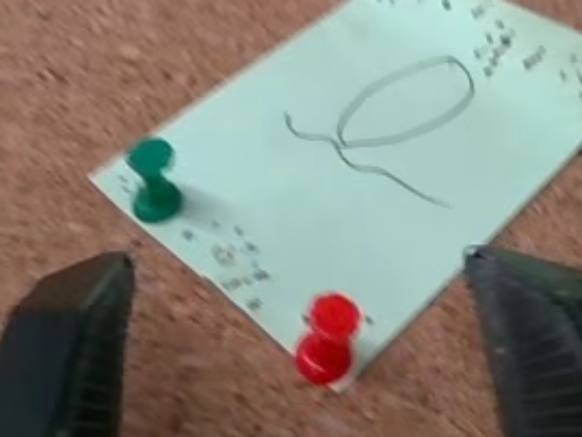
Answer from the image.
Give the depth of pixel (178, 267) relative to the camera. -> The distance from the camera to pixel (178, 267) is 122 millimeters.
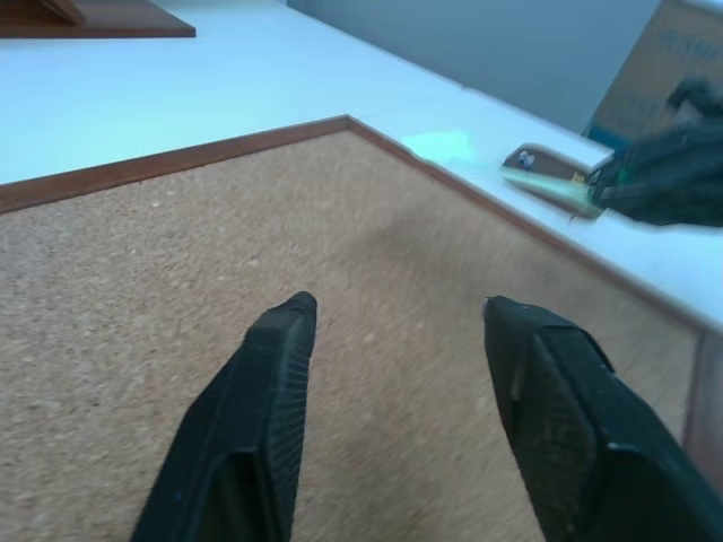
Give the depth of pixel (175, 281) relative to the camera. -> The distance from the camera to pixel (175, 281) is 175 millimeters.
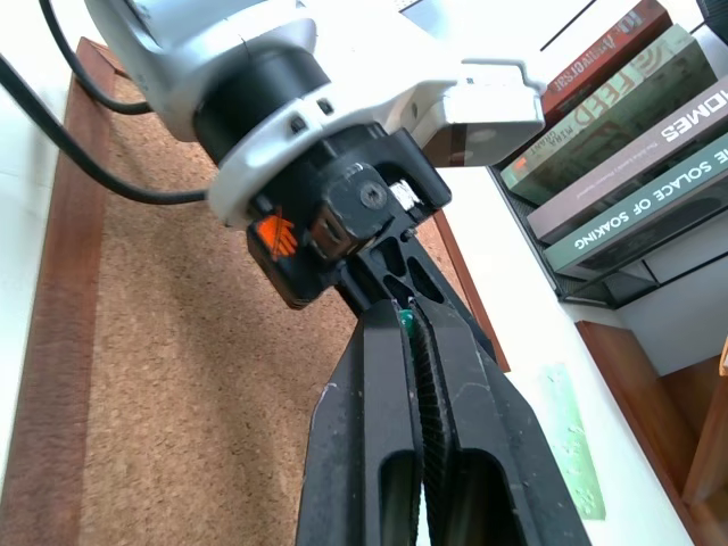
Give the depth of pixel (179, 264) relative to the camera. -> The distance from the camera to pixel (179, 264) is 198 millimeters.
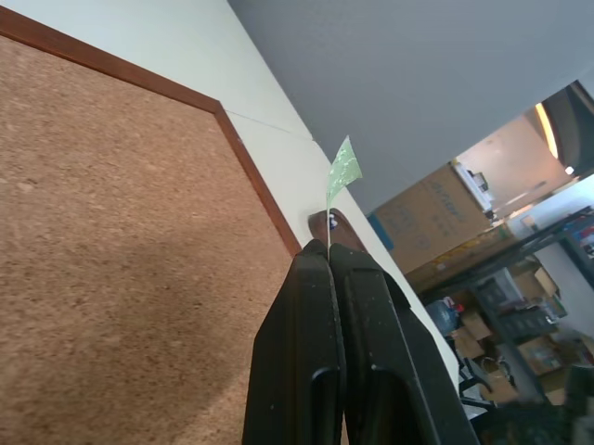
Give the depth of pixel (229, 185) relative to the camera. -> The distance from the camera to pixel (229, 185) is 244 millimeters.
